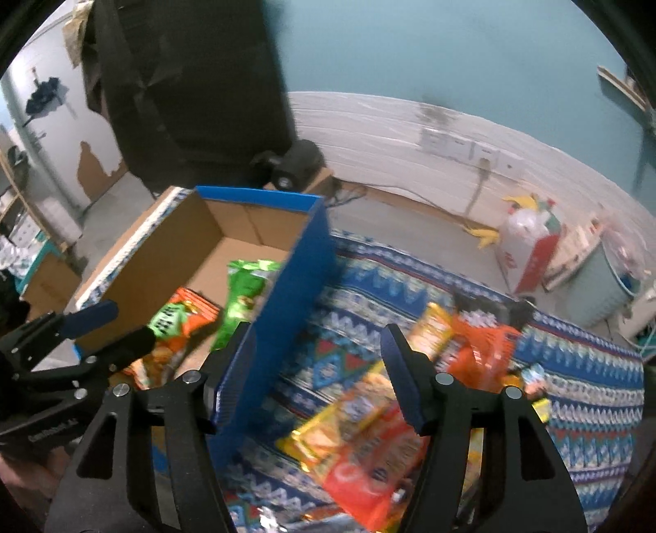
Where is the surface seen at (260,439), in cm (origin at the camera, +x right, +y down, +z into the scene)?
(-5.6, 17.2, 20.4)

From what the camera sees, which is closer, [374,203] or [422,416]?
[422,416]

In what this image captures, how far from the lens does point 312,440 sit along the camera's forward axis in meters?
0.184

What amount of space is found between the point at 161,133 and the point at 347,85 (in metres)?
0.569

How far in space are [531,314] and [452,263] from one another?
58.7 cm

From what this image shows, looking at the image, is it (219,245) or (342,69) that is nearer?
(219,245)

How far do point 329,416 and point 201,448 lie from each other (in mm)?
180

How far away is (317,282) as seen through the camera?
0.955 ft

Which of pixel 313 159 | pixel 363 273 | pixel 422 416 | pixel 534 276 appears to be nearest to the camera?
pixel 422 416

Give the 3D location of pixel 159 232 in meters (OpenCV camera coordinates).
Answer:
(-0.220, -0.047, 0.301)

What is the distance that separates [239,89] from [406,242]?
0.730 m

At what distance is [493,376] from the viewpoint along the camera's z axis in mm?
167

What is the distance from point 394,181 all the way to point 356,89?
1.172 ft

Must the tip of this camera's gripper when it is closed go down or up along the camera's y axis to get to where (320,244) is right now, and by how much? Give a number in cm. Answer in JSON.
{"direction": "up", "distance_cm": 6.0}

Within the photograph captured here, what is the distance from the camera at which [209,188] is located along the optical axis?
32.4cm

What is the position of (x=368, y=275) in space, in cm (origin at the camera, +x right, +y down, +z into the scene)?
(6.1, 1.1, 30.4)

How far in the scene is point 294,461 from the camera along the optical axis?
19.2 centimetres

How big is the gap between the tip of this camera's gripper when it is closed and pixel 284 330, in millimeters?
121

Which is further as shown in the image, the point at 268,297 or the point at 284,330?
the point at 284,330

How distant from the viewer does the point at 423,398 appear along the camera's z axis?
64 millimetres

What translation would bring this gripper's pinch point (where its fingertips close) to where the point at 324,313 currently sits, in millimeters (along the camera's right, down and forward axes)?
(7, 17, 157)

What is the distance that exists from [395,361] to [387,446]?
0.459ft

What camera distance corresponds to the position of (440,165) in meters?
0.697

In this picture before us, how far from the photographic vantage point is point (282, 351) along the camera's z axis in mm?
249

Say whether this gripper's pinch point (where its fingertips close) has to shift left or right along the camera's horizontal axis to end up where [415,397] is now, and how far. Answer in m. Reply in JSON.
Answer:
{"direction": "right", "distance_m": 0.029}

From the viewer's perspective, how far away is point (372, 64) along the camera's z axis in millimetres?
550

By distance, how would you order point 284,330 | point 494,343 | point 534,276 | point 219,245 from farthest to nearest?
point 534,276, point 219,245, point 284,330, point 494,343
